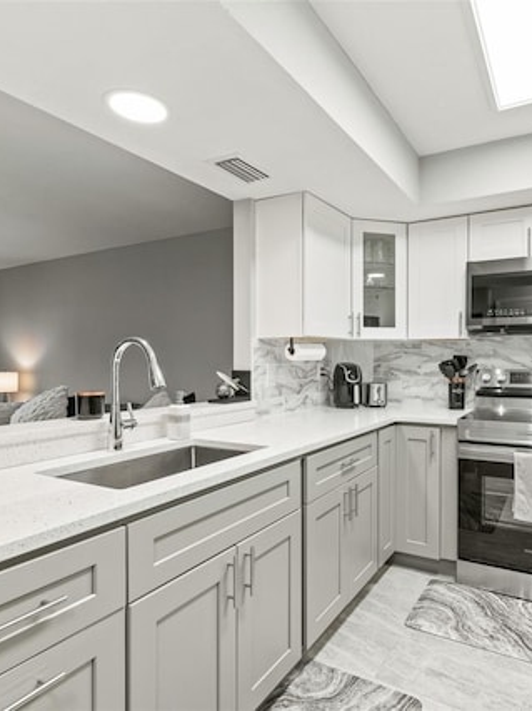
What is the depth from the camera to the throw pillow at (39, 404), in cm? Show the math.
Edge pixels: (10, 417), (67, 410)
Physical size across the view ≈ 24.5 cm
Size in pixels = √((67 - 10)² + (417 - 410)²) = 57 px
Focal length ≈ 450 px
Depth = focal length × physical size / size in pixels = 450 × 24.5 / 57 = 193.4 cm
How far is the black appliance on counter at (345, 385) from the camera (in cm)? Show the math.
Edge pixels: (347, 362), (347, 408)
Physical size across the view ≈ 31.4 cm
Size in pixels = 408 - 362 = 46 px
Depth = focal length × physical size / size in pixels = 450 × 31.4 / 46 = 307.2 cm
